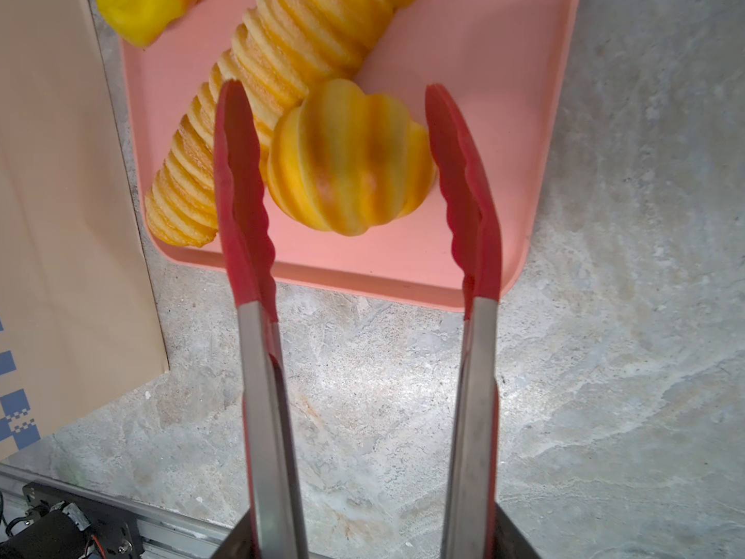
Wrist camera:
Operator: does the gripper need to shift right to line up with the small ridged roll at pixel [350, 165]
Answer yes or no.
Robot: no
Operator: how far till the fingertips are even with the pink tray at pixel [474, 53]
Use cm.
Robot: 15 cm
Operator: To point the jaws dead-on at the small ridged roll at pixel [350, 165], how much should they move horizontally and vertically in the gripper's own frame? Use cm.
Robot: left by 1 cm, up by 7 cm
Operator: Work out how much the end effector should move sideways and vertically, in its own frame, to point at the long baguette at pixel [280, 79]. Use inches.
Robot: left by 2 in, up by 4 in
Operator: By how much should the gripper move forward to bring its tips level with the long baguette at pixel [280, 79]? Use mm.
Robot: 150 mm
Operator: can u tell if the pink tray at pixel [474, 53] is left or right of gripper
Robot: right
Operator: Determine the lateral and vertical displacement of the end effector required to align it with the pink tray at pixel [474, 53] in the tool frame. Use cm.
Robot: right by 5 cm, up by 12 cm
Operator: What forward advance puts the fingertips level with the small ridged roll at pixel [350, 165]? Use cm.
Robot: 11 cm
